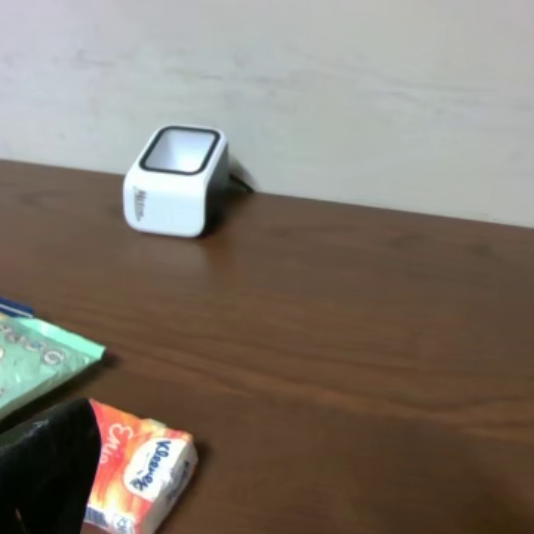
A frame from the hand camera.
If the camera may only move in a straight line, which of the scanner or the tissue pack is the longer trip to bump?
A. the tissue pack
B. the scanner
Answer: B.
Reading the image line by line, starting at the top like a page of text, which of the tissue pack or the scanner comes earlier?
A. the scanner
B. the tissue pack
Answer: A.
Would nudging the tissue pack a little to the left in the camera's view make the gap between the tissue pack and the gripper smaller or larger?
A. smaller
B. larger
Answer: B.
